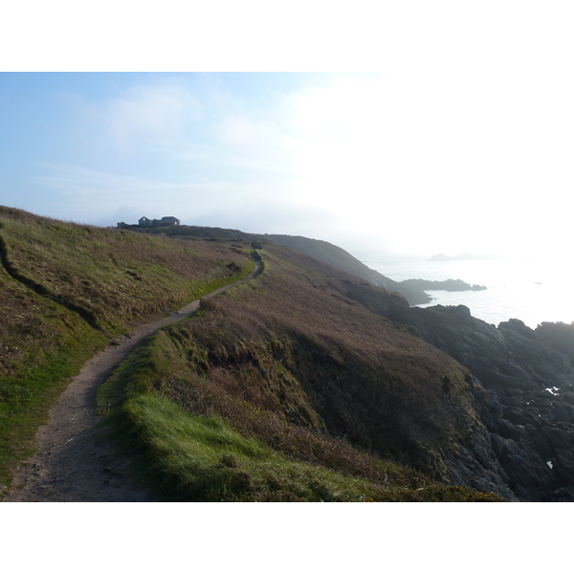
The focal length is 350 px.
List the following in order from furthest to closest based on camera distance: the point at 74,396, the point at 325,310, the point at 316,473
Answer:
the point at 325,310, the point at 74,396, the point at 316,473

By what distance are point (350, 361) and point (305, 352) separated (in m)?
3.90

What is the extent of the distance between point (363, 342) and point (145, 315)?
20922 millimetres

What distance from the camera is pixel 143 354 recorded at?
14875 mm

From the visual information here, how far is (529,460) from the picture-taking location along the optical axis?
25078 mm

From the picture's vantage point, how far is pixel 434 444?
22328 millimetres

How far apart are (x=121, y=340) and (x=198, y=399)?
23.2 ft

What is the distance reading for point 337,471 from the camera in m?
11.2

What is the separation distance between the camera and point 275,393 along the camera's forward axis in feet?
65.6

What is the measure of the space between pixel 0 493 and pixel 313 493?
6.25 m

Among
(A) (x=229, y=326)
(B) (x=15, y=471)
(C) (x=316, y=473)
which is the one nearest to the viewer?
(B) (x=15, y=471)

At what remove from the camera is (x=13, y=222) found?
2547 centimetres

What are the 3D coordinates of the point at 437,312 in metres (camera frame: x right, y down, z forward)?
(23.93, 4.03, 55.16)

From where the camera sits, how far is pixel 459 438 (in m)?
24.1

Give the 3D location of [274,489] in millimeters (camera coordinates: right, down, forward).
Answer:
(-274, 4293, 7367)

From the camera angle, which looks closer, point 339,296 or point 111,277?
point 111,277

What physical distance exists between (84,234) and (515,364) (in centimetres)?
5305

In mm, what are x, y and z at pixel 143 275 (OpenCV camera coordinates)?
(-11101, -854, 26953)

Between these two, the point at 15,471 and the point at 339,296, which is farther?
the point at 339,296

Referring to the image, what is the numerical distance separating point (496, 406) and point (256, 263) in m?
38.3

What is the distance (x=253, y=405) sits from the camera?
16.3 m

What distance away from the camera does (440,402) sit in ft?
89.2
